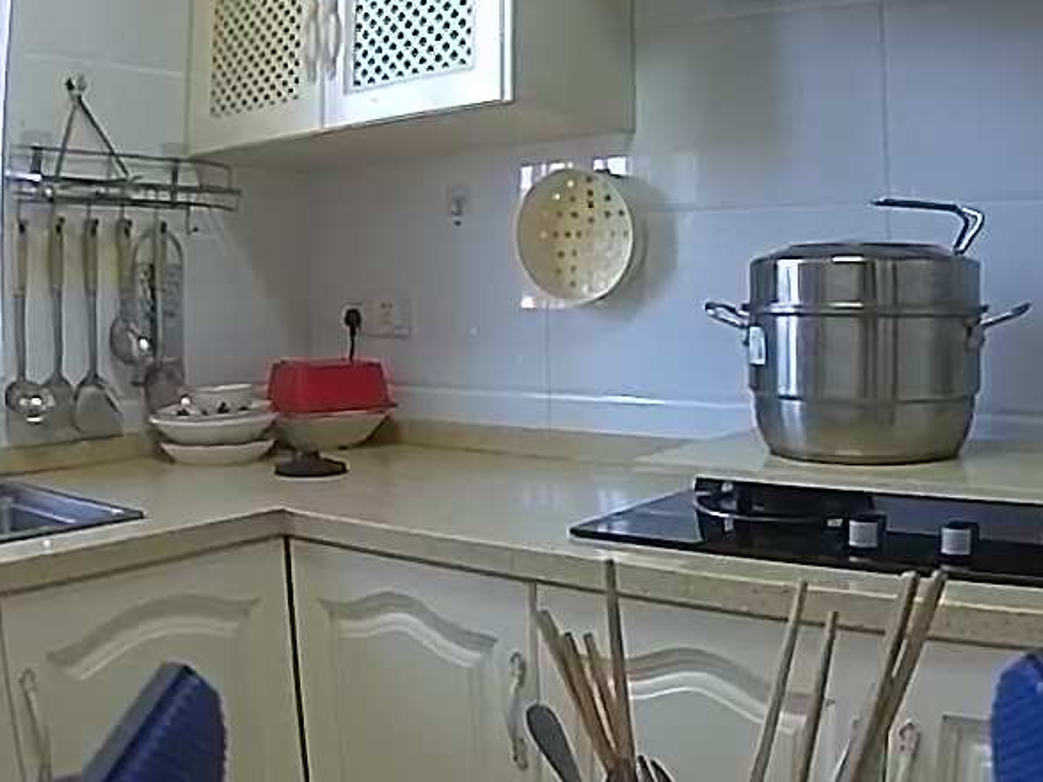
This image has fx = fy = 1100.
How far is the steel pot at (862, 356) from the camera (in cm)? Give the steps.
True size: about 28.8 cm
Opposite edges: (753, 402), (984, 300)
Size in the image = sqrt((984 - 753)^2 + (402 - 300)^2) = 253 px
Distance = focal length * true size / size in the image = 1100 * 28.8 / 253 = 125.2 cm
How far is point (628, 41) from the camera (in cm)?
168.4
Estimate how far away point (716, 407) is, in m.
1.665
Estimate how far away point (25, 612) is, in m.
1.049
